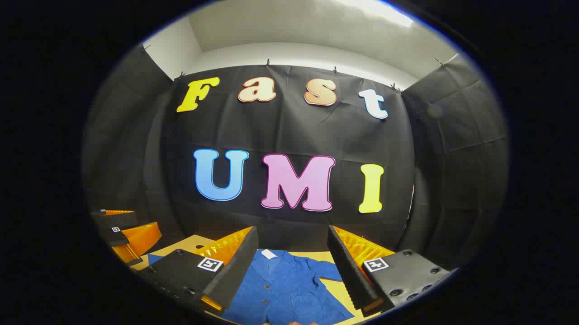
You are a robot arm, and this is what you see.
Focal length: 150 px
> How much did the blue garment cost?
The photo doesn't show what the garment cost.
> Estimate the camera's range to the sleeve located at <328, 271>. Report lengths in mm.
471 millimeters.
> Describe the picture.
A fisheye view shows gripper fingers with orange inner surfaces above a blue garment on a yellowish surface, with colorful letters spelling "Fast UMI" on a black curtain behind.
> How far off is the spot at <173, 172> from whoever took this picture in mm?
666 millimeters.
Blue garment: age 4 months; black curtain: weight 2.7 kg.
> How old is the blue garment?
4 months
